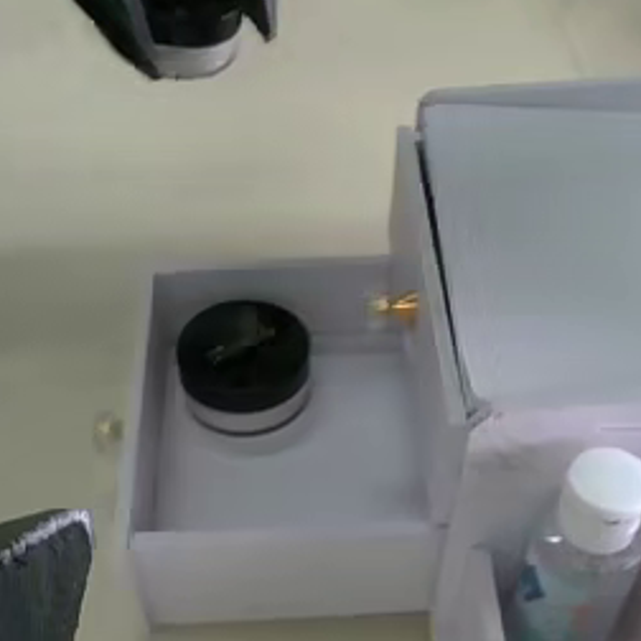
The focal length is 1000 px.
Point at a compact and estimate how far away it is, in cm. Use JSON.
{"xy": [245, 352], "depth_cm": 38.6}
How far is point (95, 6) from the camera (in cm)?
32.6
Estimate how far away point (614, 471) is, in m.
0.27
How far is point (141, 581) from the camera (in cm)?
32.8
